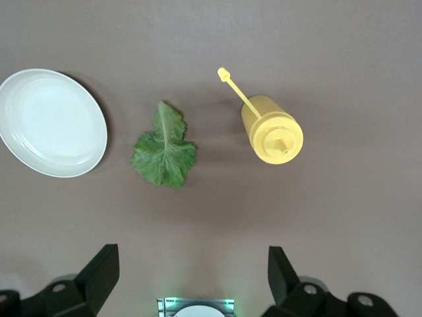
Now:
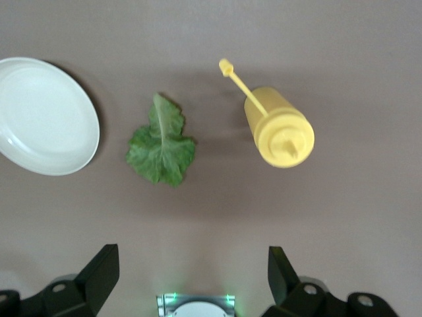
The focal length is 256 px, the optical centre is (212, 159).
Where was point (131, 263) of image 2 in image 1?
[133, 266]
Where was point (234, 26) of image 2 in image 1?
[231, 40]
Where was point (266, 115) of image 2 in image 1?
[260, 118]
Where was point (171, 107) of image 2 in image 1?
[173, 113]
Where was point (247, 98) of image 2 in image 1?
[244, 104]
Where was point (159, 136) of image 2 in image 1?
[162, 140]
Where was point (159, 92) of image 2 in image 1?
[163, 100]
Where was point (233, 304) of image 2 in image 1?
[232, 307]
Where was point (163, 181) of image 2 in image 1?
[165, 183]
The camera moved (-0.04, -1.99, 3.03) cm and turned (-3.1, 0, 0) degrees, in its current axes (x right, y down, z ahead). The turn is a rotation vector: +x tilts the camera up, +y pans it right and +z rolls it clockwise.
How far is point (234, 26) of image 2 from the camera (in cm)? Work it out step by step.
In image 1: (231, 40)
Lens distortion: small
With the camera's turn undone = (231, 40) rotated by (3.1, 0, 0) degrees = (232, 23)
Parallax in y = 23 − 26 = -3 px, too small to triangulate
Depth ≈ 37.4 cm
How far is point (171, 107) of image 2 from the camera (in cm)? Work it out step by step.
In image 1: (173, 113)
Lens distortion: small
With the camera's turn undone = (173, 113) rotated by (3.1, 0, 0) degrees = (173, 99)
Parallax in y = 99 − 107 = -8 px, too small to triangulate
Depth ≈ 40.4 cm
